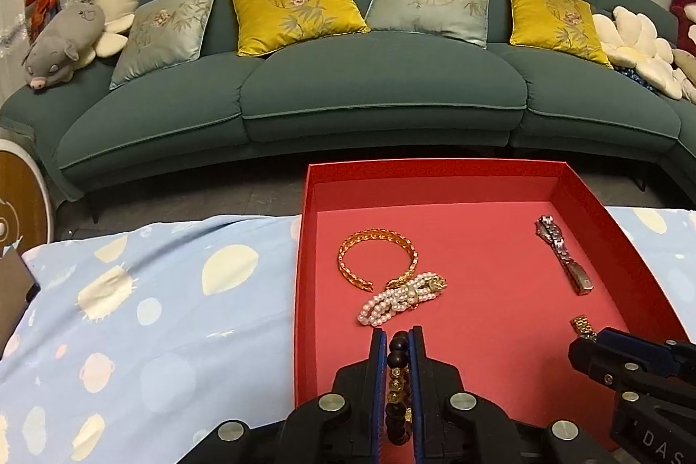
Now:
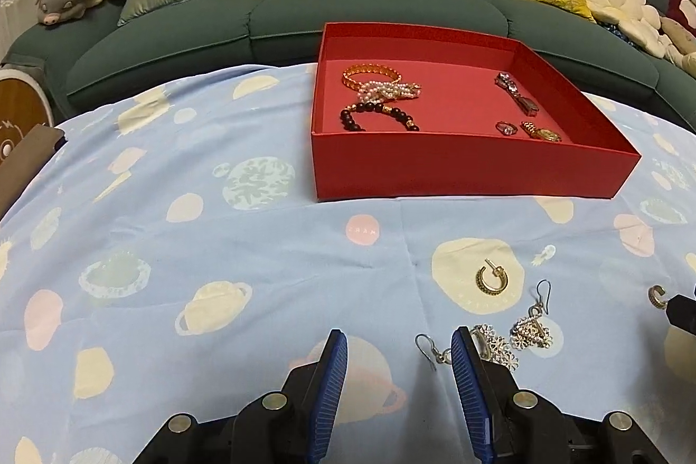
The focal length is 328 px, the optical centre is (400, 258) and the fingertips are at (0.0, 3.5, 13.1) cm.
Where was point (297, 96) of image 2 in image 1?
[278, 299]
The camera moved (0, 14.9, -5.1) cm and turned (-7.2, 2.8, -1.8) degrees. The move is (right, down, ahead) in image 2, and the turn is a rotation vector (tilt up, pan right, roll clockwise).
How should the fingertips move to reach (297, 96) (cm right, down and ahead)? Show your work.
Same point in image 1: (278, 299)
Lens distortion: too large to triangulate
Depth ≈ 26.8 cm
Right of the camera ≈ -9.6 cm
Down from the camera ≈ -15.1 cm
Offset = (right, down, depth) - fingertips = (-9.6, -15.1, 26.8) - (0.0, 3.5, 13.1) = (-9.6, -18.6, 13.7) cm
Would the fingertips close on that exact spot? no
